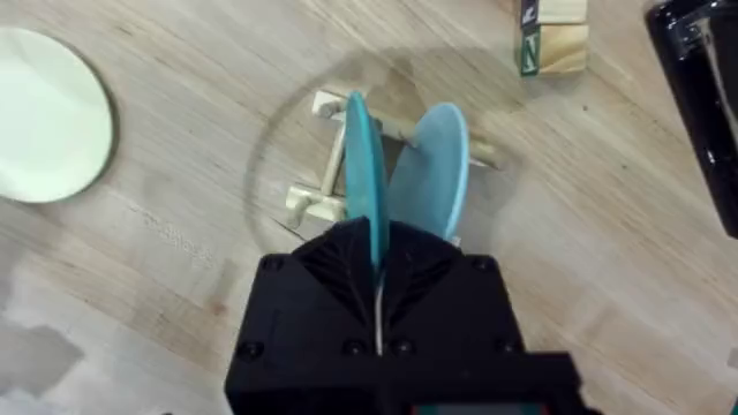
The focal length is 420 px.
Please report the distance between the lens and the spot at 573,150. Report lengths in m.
Close to 0.303 meters.

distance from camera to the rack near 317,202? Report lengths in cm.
Looks like 30.3 centimeters.

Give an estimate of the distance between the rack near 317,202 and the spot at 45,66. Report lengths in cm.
I'd say 19.9 centimeters.

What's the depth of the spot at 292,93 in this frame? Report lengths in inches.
11.4 inches, roughly.

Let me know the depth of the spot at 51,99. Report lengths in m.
0.282 meters from the camera.

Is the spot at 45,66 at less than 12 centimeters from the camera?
No.

